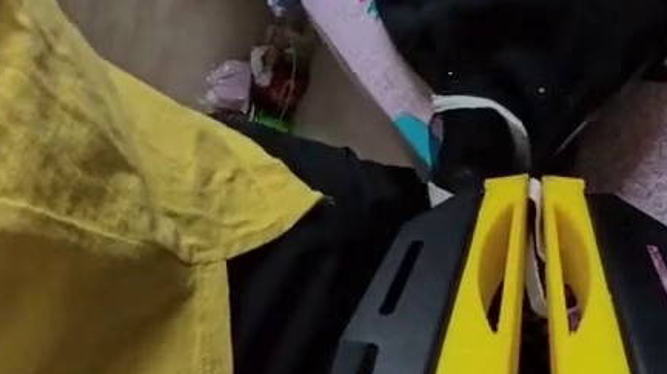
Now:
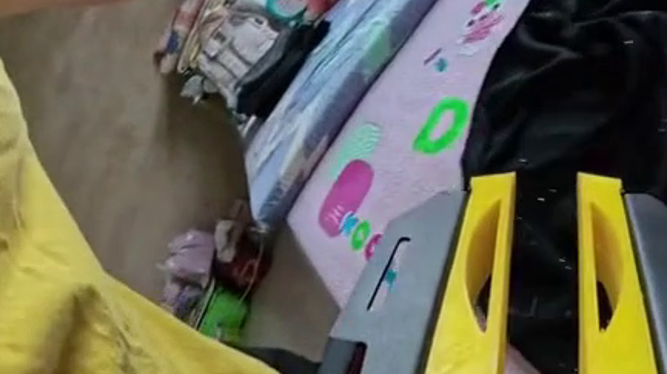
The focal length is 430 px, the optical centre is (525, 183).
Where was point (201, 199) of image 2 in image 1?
[233, 31]
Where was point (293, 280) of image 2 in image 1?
[333, 92]
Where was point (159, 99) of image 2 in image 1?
out of view
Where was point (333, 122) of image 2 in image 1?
out of view
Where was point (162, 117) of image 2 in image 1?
out of view
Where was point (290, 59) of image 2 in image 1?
out of view
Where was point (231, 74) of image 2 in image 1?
out of view
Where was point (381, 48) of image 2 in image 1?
out of view
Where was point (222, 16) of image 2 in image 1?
out of view
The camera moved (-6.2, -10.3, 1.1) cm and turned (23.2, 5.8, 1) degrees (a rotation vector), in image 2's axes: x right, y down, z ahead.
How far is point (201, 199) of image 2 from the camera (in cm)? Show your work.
Match in image 1: (233, 31)
Lens distortion: too large to triangulate
Estimated depth ~ 244.3 cm
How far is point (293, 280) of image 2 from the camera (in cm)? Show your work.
Match in image 1: (333, 92)
Lens distortion: too large to triangulate
Estimated depth ~ 218.1 cm
